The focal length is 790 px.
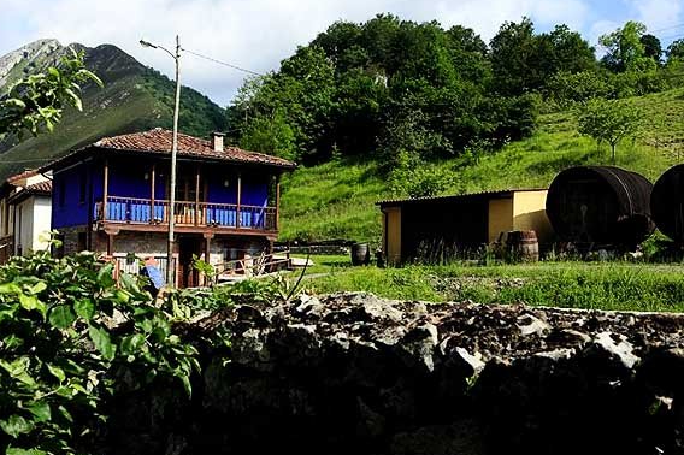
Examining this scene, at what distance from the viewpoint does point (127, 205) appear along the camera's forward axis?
26.1 meters

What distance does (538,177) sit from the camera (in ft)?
120

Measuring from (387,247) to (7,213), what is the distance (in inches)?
1158

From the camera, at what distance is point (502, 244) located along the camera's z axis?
18.1 m

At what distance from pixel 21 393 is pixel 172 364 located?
69 centimetres

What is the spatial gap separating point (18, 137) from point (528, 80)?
2692 inches

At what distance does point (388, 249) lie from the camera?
2457cm

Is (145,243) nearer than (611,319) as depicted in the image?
No

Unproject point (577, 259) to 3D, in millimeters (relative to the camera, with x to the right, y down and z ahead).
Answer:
(4713, 640, 15908)

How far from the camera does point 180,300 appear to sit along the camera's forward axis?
4.50 metres

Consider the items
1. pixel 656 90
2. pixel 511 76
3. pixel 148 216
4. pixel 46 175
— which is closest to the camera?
pixel 148 216

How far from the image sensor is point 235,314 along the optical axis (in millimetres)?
4113

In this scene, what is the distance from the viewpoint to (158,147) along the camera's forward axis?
89.3ft

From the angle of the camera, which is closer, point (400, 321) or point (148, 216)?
point (400, 321)

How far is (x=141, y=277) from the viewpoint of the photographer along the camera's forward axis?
417 centimetres

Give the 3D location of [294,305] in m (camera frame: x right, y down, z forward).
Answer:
(-0.24, 0.40, 4.04)

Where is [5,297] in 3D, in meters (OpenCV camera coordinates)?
(-1.40, 0.29, 3.28)

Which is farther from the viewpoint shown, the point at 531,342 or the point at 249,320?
the point at 249,320

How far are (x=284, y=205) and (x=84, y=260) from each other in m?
41.4

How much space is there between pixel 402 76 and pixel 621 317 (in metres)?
62.5

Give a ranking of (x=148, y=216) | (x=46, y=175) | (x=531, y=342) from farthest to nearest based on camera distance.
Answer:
(x=46, y=175)
(x=148, y=216)
(x=531, y=342)

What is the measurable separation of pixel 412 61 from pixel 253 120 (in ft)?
81.8

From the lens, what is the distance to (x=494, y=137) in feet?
155
